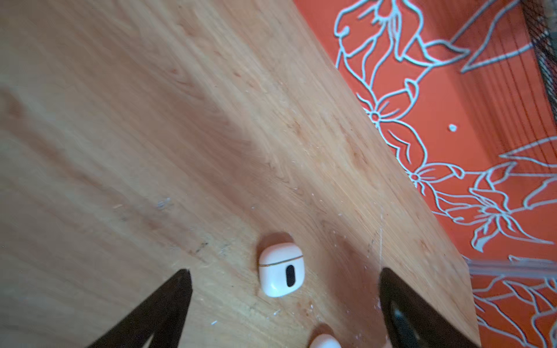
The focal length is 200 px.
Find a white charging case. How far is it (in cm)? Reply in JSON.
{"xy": [281, 270], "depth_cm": 19.7}
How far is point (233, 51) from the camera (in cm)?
27.0
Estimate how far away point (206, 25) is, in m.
0.25
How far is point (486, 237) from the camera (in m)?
0.64
